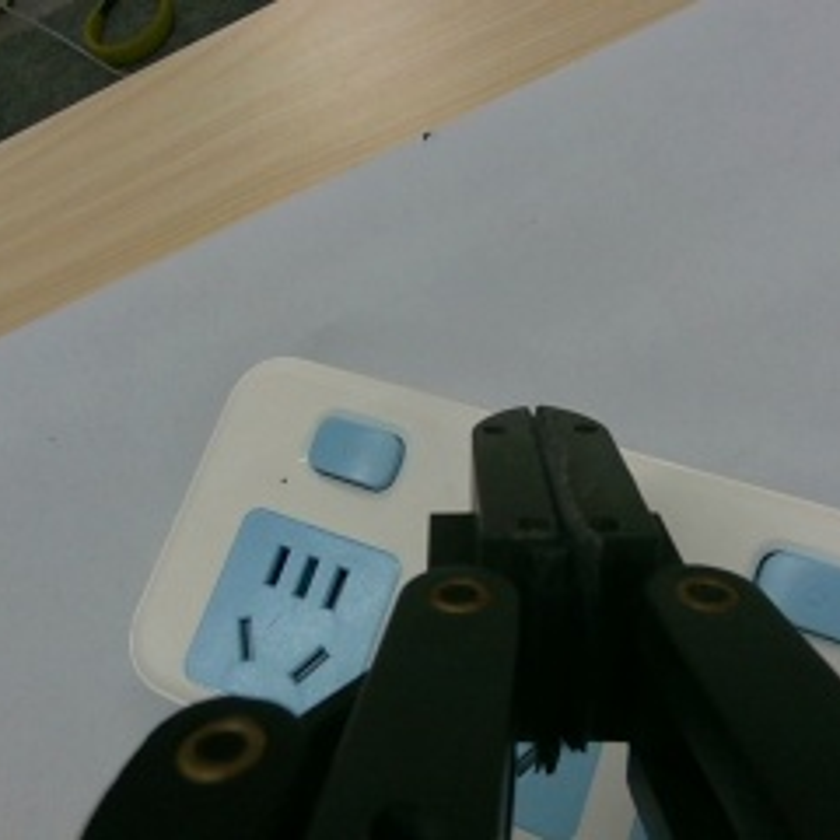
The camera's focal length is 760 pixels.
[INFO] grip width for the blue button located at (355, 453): 1.2 centimetres
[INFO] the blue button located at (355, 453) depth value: 14.4 centimetres
